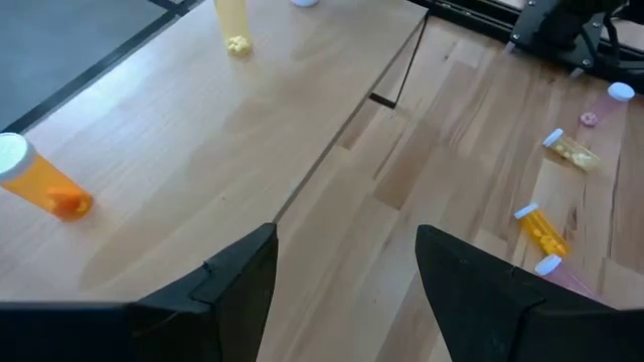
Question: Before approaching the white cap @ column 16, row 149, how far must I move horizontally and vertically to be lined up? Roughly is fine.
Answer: Jog 17 centimetres to the left and 2 centimetres up.

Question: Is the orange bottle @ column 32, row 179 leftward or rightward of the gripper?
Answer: From what I can see, left.

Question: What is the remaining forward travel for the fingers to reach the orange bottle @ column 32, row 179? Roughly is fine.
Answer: 7 centimetres more.

